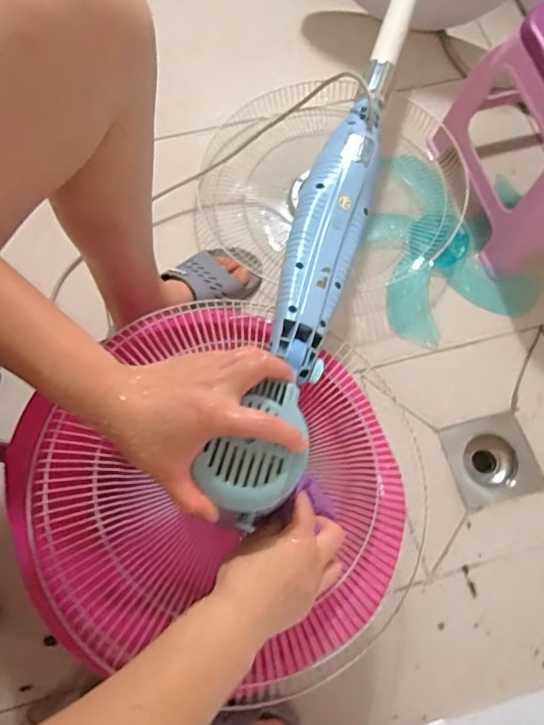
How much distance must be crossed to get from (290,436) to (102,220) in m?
0.32

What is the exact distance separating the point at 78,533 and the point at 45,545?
36 mm

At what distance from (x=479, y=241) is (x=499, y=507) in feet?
1.41

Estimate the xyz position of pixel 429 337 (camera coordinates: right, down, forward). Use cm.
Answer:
(24.7, -3.9, 79.7)

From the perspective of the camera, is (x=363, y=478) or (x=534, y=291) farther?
(x=534, y=291)

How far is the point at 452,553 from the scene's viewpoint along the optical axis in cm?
70.4

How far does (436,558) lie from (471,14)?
984mm

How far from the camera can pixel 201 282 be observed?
75.5cm

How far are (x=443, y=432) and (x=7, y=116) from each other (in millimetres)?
656

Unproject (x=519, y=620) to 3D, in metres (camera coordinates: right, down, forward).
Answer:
(0.328, 0.343, 0.677)

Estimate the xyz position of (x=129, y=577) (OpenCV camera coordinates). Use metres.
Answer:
(-0.131, 0.197, 0.468)

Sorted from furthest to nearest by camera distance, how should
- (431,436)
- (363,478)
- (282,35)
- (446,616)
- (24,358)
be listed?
(282,35) → (431,436) → (446,616) → (363,478) → (24,358)

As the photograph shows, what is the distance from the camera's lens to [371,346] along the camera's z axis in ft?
2.62

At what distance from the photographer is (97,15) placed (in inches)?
14.74

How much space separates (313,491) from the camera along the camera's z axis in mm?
496

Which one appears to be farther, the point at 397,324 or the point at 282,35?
the point at 282,35

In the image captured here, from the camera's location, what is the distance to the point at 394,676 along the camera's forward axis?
66.0 cm

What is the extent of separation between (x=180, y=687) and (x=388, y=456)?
31.7cm

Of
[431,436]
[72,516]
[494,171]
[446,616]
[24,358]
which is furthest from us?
[494,171]

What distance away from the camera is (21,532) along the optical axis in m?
0.53

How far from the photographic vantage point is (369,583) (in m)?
0.50

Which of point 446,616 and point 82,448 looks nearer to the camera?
point 82,448

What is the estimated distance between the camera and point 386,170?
35.15 inches
